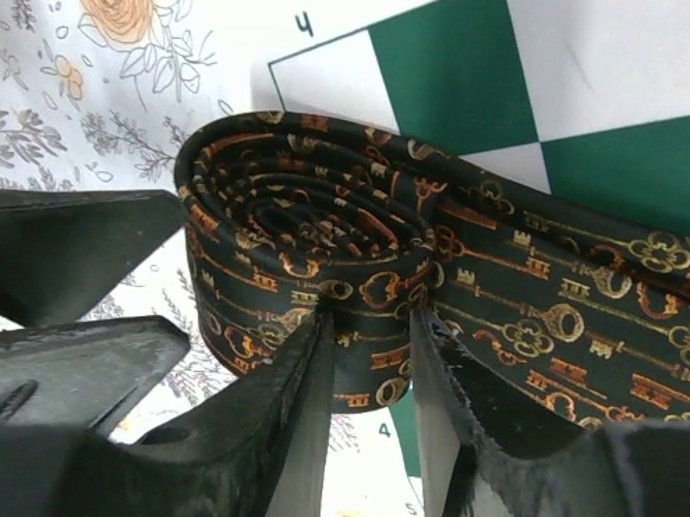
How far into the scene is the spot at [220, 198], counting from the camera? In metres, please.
0.156 m
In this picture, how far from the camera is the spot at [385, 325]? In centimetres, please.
14.3 cm
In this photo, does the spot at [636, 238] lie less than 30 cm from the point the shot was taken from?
yep
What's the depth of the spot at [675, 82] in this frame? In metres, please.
0.117 m
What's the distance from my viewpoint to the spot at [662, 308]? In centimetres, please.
12.7 cm
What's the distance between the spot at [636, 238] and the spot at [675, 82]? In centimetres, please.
3.3 cm
